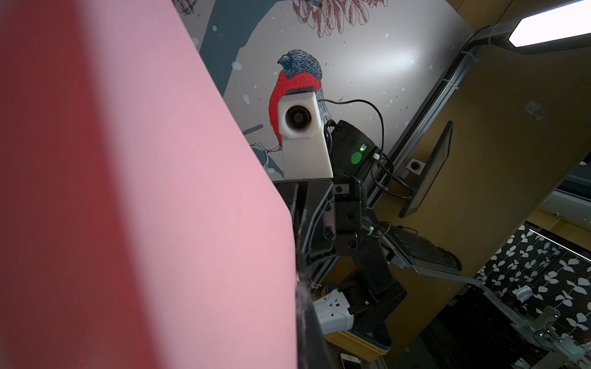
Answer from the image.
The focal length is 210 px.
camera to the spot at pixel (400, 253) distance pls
It's 533 mm away.

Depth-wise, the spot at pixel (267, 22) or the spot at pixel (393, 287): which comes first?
The spot at pixel (393, 287), it seems.

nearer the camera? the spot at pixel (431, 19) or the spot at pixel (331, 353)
Closer: the spot at pixel (431, 19)

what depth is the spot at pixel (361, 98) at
It's 584 mm away.

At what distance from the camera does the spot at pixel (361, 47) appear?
Looks like 540 mm.

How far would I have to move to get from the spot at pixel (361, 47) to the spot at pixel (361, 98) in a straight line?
My estimate is 118 mm.

